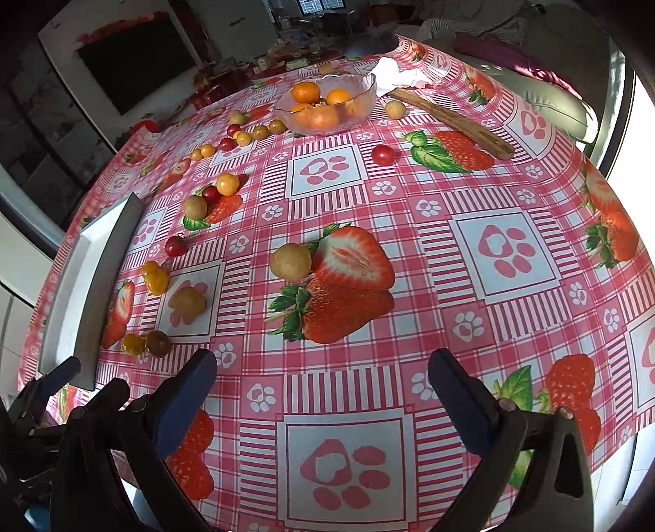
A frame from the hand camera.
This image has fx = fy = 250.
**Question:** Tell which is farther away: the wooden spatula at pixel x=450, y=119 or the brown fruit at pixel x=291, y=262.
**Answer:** Farther: the wooden spatula

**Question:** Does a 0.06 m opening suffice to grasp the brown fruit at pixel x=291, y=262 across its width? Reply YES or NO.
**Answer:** YES

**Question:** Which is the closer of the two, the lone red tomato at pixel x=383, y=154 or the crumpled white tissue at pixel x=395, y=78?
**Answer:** The closer one is the lone red tomato.

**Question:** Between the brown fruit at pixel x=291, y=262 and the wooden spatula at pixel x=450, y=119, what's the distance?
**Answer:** About 24 cm, straight-line.

